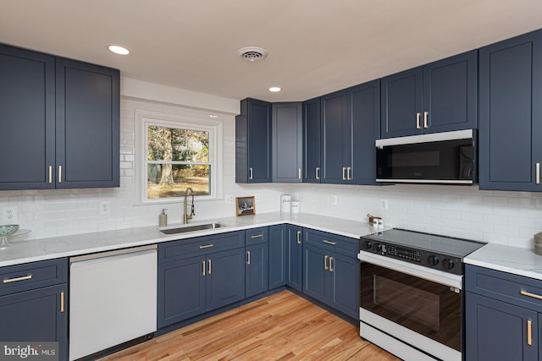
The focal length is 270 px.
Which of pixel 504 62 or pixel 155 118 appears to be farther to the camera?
pixel 155 118

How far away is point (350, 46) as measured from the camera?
2000mm

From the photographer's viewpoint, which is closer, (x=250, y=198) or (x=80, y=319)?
(x=80, y=319)

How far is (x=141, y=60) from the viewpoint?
2.26 m

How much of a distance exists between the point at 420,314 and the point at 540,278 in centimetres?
79

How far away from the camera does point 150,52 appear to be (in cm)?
211

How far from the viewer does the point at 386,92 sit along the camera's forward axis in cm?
263

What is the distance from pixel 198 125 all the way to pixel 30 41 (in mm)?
1665

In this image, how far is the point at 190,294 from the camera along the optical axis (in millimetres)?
2639

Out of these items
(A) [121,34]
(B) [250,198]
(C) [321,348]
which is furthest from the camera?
(B) [250,198]

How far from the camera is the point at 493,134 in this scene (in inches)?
78.6

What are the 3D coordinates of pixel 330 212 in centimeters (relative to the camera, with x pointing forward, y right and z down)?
(360, 78, 42)

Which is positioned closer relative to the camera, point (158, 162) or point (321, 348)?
point (321, 348)

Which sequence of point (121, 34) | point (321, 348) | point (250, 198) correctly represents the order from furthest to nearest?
point (250, 198), point (321, 348), point (121, 34)

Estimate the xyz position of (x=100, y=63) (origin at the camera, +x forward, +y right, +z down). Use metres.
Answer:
(2.35, -1.46, -1.00)

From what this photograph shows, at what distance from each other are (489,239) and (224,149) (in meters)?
2.89

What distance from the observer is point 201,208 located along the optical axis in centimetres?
336

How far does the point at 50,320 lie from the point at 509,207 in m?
3.59

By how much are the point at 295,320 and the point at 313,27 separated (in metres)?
2.60

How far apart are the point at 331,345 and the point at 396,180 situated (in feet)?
5.15

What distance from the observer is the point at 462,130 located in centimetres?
212

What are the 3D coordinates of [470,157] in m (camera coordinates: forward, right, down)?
(2.06, 1.50, -0.17)

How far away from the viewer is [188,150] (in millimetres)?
3330
